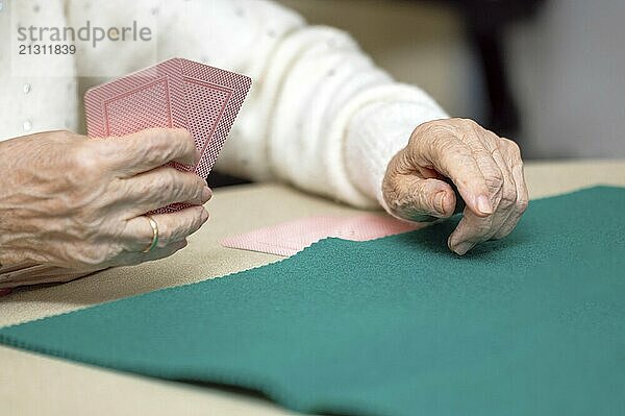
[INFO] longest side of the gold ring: 1.9 centimetres
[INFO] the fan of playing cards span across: 9.4 centimetres
